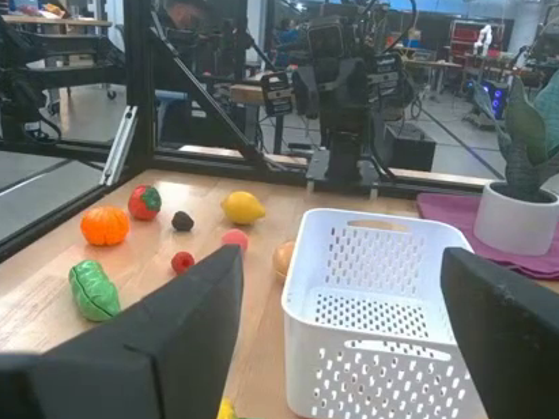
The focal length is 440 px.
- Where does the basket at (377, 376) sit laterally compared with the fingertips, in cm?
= 3.9 to the right
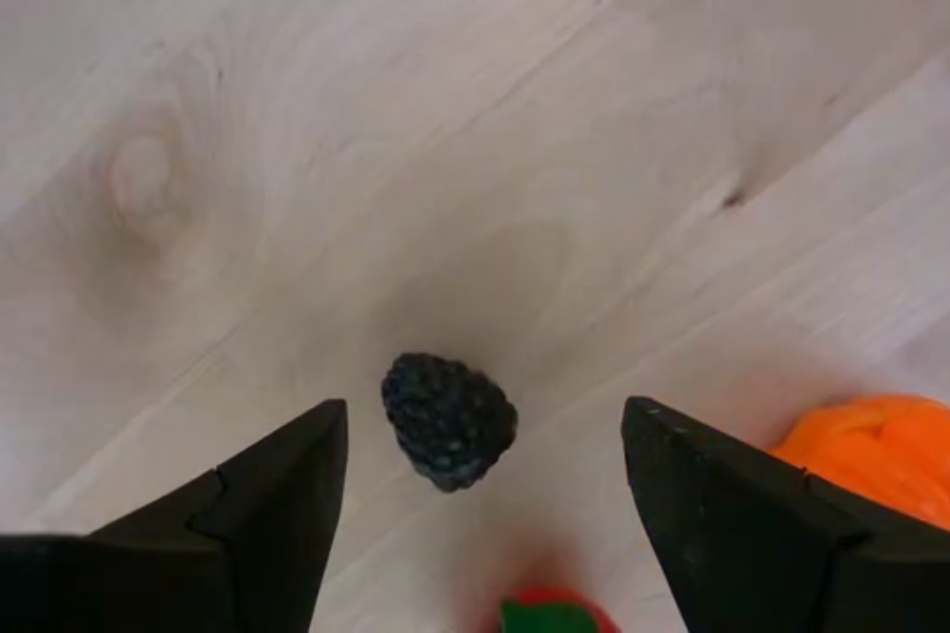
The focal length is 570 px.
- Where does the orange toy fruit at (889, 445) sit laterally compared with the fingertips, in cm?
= 7.8 to the right
